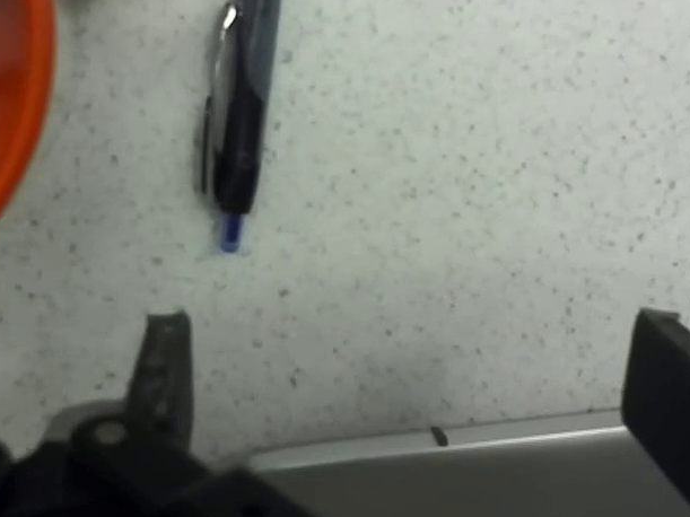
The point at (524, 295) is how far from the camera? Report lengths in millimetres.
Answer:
approximately 238 mm
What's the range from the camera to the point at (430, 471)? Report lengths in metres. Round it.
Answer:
approximately 0.22 m
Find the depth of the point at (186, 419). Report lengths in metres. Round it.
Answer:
approximately 0.14 m
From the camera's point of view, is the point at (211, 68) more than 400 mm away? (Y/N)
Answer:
N
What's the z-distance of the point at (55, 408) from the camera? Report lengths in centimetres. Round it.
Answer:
approximately 21 cm
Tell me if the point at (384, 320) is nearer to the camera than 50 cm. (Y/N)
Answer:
Y
